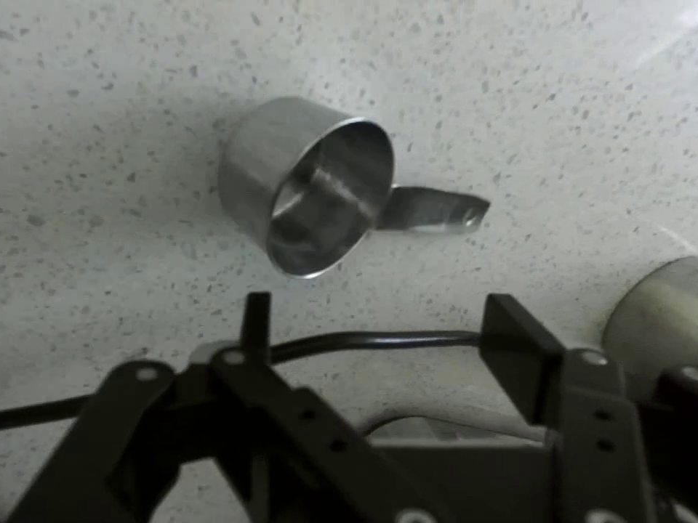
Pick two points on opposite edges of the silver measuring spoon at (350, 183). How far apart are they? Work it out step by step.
Actual size ≈ 5.8 cm
Endpoints: (286, 274), (386, 133)
Size in pixels = √((386 − 286)² + (274 − 133)²) = 173 px
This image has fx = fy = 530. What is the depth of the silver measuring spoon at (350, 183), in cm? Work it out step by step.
Depth = focal length × actual size ÷ size in pixels = 530 × 5.8 ÷ 173 = 17.8 cm
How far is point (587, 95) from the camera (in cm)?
21.7
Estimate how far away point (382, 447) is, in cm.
9.2
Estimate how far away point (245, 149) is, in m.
0.176
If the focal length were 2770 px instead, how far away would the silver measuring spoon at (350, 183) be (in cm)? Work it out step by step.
Depth = focal length × actual size ÷ size in pixels = 2770 × 5.8 ÷ 173 = 92.9 cm
